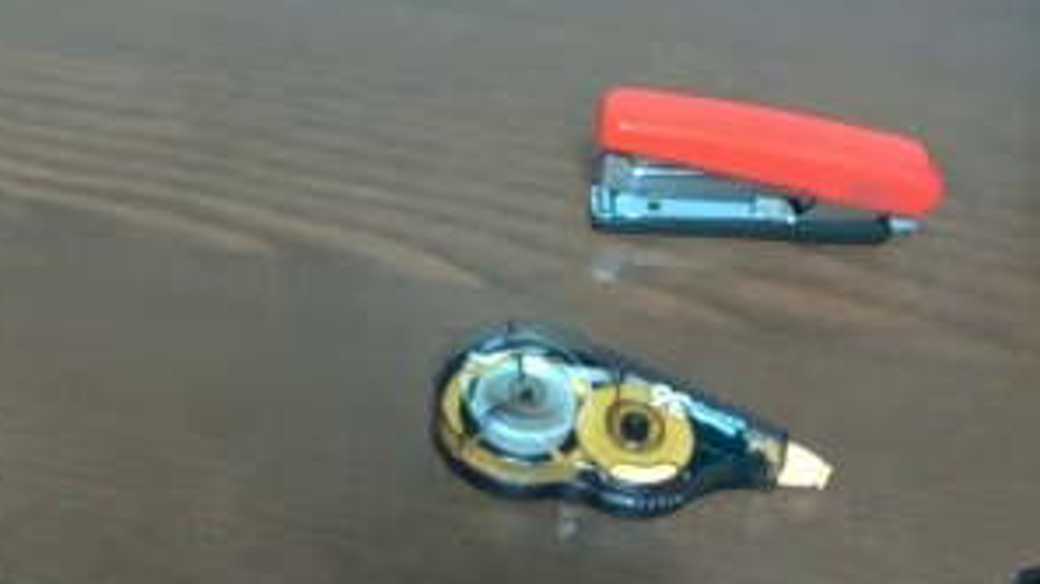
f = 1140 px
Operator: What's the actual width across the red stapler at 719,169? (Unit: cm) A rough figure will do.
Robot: About 4 cm
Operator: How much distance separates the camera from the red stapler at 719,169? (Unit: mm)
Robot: About 334 mm
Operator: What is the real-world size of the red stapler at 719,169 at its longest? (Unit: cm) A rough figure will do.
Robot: About 10 cm
